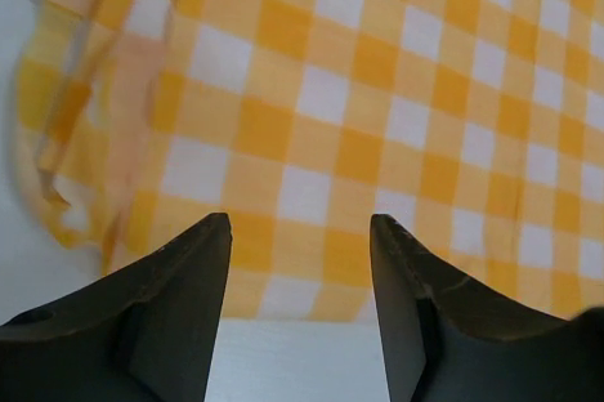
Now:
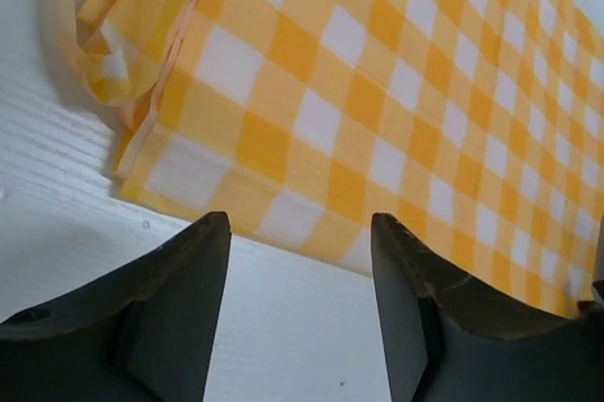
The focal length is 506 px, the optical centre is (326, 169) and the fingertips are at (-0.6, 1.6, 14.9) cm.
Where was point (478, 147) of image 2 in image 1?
[514, 161]
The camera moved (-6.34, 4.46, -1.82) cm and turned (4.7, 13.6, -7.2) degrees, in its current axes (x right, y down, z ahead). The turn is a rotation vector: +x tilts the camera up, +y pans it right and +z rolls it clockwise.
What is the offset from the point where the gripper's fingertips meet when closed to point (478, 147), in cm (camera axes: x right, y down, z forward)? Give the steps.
Same point in image 1: (514, 161)
Lens distortion: small
With the camera's turn undone = (514, 161) rotated by (-4.7, -13.6, 7.2) degrees = (384, 217)
Shift in x = 384 - 478 = -94 px
Pixels from centre = 384 - 326 = 58 px
Depth = (focal length * move right - pixels from centre * move ahead) / shift = (506 * (-6.34) - 58 * (-1.82)) / (-94) = (-3208.04 - (-105.56)) / (-94) = -3102.48 / (-94) = 33.0 cm
Right of the camera = (x - centre x) * depth / focal length = (478 - 326) * 33.0 / 506 = 9.9 cm
Down from the camera = (y - centre y) * depth / focal length = (147 - 169) * 33.0 / 506 = -1.4 cm
Offset = (right, down, depth) - fingertips = (9.9, -1.4, 33.0) - (-0.6, 1.6, 14.9) = (10.5, -3.0, 18.1) cm
Would closing now pinch that exact spot? no
